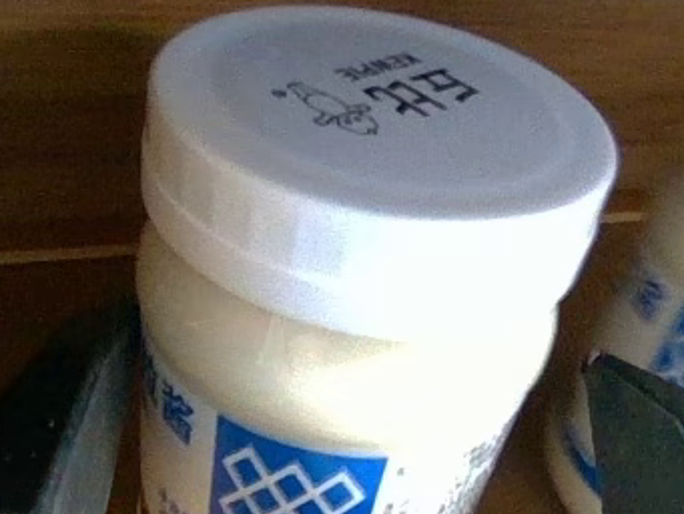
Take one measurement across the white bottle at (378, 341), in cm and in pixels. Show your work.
Real size: about 5.1 cm
Edge pixels: (144, 331), (545, 349)
Apparent size = sqrt((545 - 144)^2 + (349 - 331)^2) = 401 px
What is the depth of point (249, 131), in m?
0.084
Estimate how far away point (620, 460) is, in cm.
10.0
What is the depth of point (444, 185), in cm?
8.0
